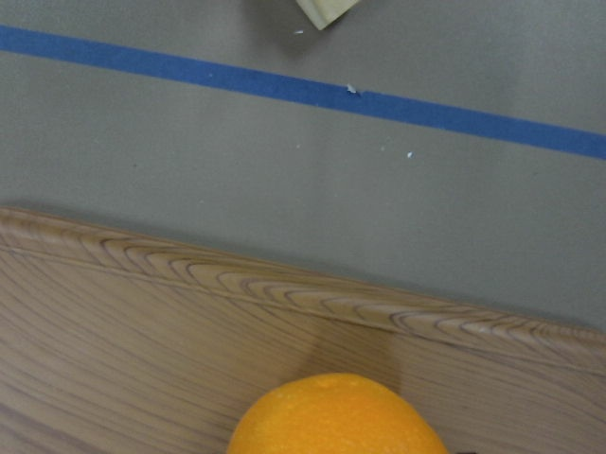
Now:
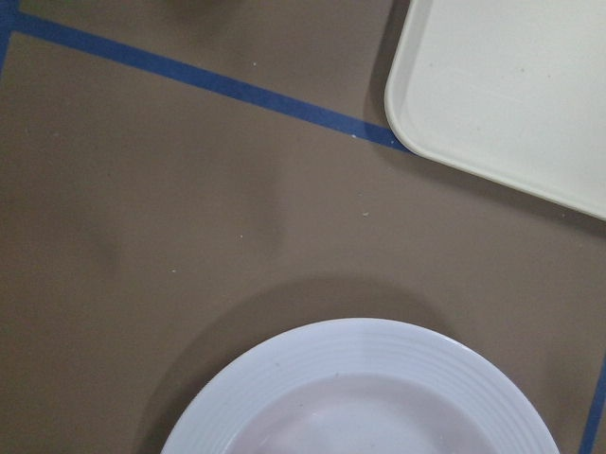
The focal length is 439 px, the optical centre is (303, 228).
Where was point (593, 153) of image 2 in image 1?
out of view
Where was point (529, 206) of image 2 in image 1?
out of view
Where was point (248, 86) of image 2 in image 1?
out of view
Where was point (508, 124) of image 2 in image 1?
out of view
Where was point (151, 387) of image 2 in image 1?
out of view
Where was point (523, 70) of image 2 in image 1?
out of view
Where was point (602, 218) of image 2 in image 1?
out of view
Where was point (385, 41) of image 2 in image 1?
out of view
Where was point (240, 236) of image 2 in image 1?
out of view
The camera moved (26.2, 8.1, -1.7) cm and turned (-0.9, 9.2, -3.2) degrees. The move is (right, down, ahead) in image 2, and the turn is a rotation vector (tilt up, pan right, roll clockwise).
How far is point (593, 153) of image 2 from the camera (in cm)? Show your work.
In image 1: out of view, so can't triangulate
Estimated depth ≈ 29.3 cm
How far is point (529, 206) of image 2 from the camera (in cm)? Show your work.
In image 1: out of view, so can't triangulate
Estimated depth ≈ 28.8 cm
